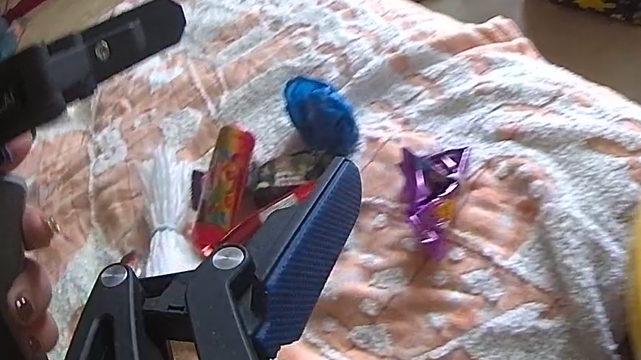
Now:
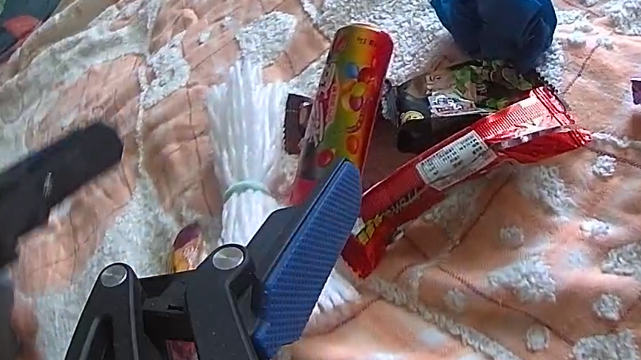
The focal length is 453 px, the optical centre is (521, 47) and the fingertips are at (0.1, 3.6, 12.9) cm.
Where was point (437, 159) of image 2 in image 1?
[270, 211]
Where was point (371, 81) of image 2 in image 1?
[240, 162]
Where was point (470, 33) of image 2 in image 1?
[306, 131]
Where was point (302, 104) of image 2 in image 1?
[201, 177]
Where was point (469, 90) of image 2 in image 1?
[301, 169]
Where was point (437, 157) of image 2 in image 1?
[270, 210]
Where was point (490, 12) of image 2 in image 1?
[313, 118]
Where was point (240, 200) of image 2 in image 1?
[161, 235]
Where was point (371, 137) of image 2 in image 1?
[240, 197]
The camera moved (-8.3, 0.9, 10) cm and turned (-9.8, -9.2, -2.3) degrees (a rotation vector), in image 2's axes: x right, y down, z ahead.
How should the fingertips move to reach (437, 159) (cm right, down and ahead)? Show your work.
Same point in image 1: (270, 211)
Lens distortion: too large to triangulate
Depth ≈ 16.1 cm
Right of the camera ≈ -3.1 cm
Down from the camera ≈ 4.1 cm
Offset = (right, down, depth) - fingertips = (-3.1, 4.1, 16.1) - (0.1, 3.6, 12.9) = (-3.2, 0.5, 3.2) cm
Between the fingers? no
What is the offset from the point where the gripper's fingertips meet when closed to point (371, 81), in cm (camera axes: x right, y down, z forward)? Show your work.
Same point in image 1: (240, 162)
Lens distortion: too large to triangulate
Depth ≈ 19.1 cm
Right of the camera ≈ -6.6 cm
Down from the camera ≈ 1.5 cm
Offset = (right, down, depth) - fingertips = (-6.6, 1.5, 19.1) - (0.1, 3.6, 12.9) = (-6.7, -2.1, 6.2) cm
Between the fingers? no
